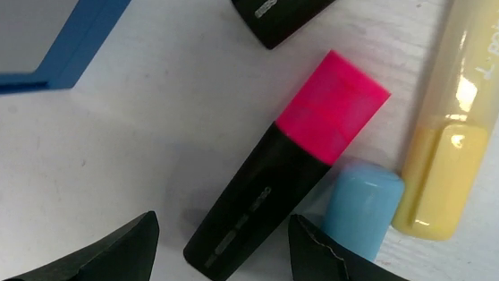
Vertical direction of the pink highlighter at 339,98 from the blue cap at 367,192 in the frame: up
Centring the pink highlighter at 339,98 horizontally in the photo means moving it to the left.
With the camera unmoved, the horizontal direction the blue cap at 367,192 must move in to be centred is left.
